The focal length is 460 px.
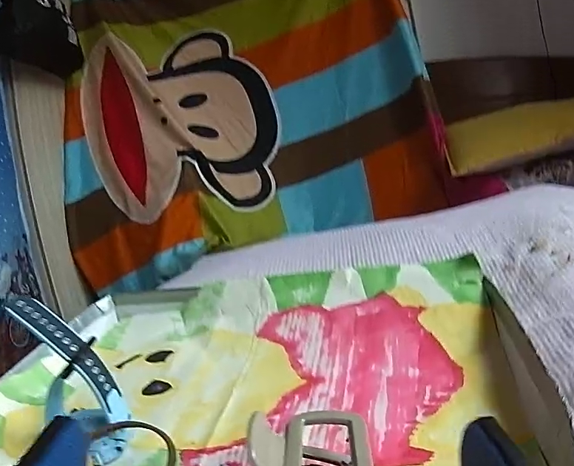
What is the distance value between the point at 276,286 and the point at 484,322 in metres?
0.17

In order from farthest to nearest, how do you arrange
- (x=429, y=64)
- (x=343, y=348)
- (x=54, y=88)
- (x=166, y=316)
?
(x=429, y=64)
(x=54, y=88)
(x=166, y=316)
(x=343, y=348)

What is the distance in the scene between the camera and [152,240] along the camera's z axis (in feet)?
4.37

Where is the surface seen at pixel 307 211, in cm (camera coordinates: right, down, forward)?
(6.6, -6.9, 148.5)

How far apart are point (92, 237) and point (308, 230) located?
705 mm

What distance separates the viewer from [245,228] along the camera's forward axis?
1.40m

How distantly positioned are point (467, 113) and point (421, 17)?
0.41 metres

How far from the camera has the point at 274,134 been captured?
1538 mm

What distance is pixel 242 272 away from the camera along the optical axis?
495mm

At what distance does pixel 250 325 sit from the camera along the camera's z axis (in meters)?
0.37

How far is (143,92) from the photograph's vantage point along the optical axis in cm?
145.1

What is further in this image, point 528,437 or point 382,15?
point 382,15

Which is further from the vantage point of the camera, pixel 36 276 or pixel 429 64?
pixel 429 64

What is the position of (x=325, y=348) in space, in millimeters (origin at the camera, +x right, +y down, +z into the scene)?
(28, 84, 326)

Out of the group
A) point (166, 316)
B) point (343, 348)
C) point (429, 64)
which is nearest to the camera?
point (343, 348)

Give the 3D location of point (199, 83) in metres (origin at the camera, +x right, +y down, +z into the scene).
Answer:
(-0.305, -0.540, 1.545)

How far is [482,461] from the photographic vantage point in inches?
3.63

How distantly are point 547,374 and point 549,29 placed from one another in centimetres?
176.4

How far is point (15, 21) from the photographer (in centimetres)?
100.5

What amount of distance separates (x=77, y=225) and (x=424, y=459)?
1.43 meters

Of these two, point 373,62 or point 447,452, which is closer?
point 447,452

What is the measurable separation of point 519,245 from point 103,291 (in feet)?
4.29

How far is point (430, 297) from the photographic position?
0.34m
